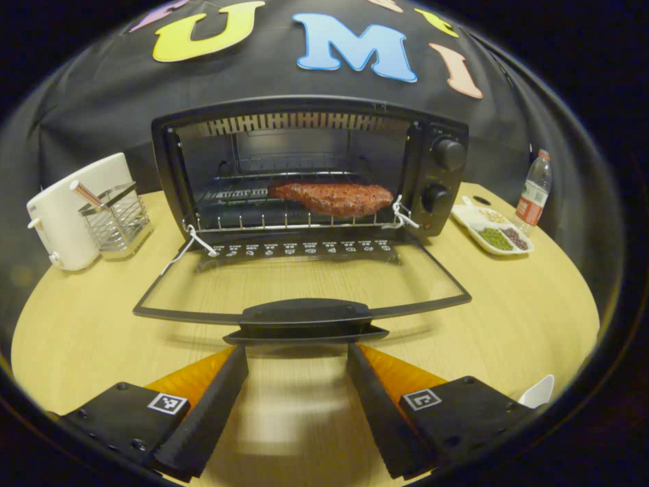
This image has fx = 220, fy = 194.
Which is farther out, the spot at <243, 392> or the spot at <389, 228>?
The spot at <389, 228>.

Camera distance of the spot at <289, 236>?
27.9 centimetres.

Camera-to-spot at <252, 411> range?
11.5 centimetres.

From where the camera stands, is the spot at <179, 331> or the spot at <266, 340> closer?
The spot at <266, 340>.

